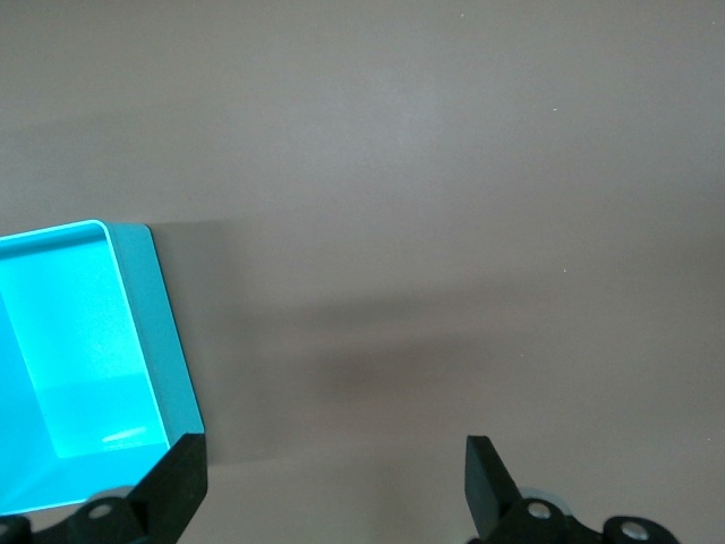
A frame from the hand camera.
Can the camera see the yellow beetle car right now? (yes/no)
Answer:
No.
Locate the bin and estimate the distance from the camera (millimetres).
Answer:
column 171, row 339, 507 millimeters
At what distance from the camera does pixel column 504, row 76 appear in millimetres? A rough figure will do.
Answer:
457 millimeters.
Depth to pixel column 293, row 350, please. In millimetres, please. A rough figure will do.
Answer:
532 millimeters.
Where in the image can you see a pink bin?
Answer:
Pink bin not visible.
